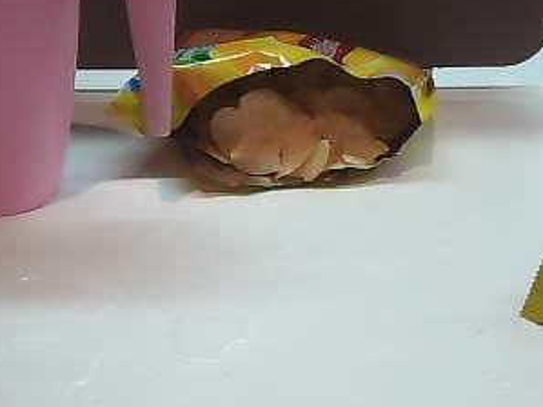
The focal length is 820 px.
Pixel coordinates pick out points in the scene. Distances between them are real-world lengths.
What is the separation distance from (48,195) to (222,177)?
11.2cm

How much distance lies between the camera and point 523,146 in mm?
595

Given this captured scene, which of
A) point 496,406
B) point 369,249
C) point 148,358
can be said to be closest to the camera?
point 496,406

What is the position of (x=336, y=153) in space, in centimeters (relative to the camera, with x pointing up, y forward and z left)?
(3.2, 54.0, -4.2)

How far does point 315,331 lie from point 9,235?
7.95 inches

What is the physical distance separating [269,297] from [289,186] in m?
0.136

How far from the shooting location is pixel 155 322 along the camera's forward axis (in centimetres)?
39.9

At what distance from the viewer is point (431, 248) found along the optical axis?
46.2 centimetres

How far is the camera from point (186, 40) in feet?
2.033

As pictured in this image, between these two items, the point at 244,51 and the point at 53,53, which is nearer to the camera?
the point at 53,53

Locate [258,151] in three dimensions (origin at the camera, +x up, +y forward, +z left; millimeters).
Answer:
(34, 553, 8)

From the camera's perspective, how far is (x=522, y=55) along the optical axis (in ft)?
2.212

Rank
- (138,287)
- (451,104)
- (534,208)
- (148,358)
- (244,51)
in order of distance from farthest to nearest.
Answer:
(451,104) → (244,51) → (534,208) → (138,287) → (148,358)

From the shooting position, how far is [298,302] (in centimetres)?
41.3

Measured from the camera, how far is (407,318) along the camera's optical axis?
0.399m

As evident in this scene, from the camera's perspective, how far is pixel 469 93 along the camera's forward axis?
699mm

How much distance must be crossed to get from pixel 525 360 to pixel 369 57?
0.271 m

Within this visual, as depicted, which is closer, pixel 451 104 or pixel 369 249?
pixel 369 249

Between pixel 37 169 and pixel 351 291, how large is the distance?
8.23 inches

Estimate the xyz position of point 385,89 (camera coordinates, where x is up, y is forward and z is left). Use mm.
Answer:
(75, 557, -76)

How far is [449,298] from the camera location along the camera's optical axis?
414 millimetres

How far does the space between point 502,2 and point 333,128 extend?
0.642ft

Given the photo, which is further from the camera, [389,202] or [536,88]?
[536,88]
